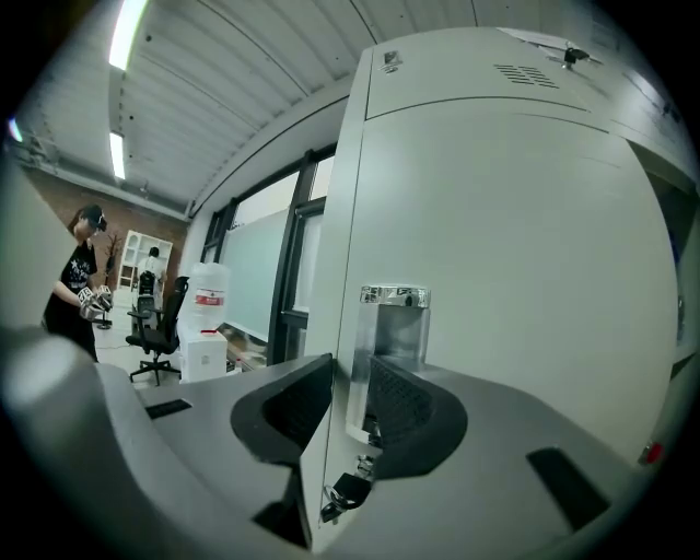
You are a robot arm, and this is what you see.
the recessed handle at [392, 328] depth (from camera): 10.5 centimeters
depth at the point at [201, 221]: 242.9 centimeters
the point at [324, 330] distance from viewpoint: 11.5 centimeters
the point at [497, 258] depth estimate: 7.3 centimeters
